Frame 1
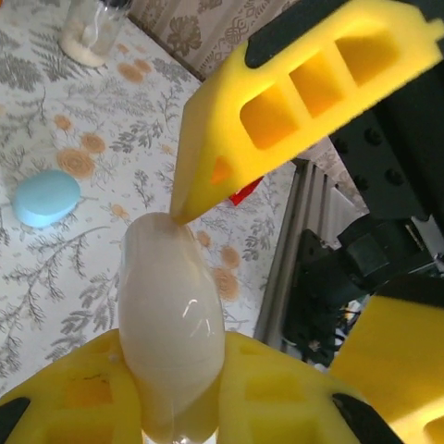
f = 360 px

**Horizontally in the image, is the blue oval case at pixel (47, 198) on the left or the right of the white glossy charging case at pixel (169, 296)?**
left

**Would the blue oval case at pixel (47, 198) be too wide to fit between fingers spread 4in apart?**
no

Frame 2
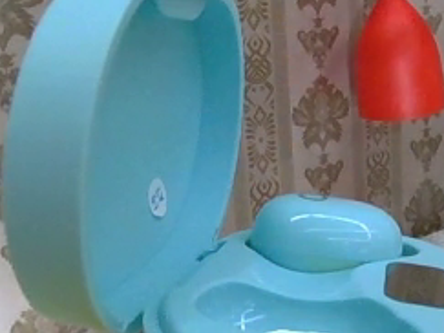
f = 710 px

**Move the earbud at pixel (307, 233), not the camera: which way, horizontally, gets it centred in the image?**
left

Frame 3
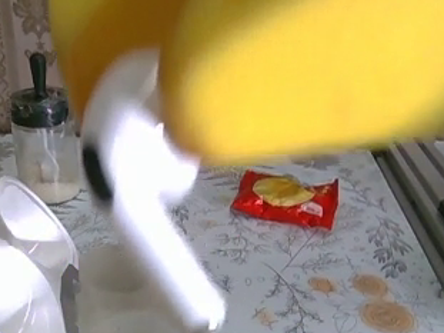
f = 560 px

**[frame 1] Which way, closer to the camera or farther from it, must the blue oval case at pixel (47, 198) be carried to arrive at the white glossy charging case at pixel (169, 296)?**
closer

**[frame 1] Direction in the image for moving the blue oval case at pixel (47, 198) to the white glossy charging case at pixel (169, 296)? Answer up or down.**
down

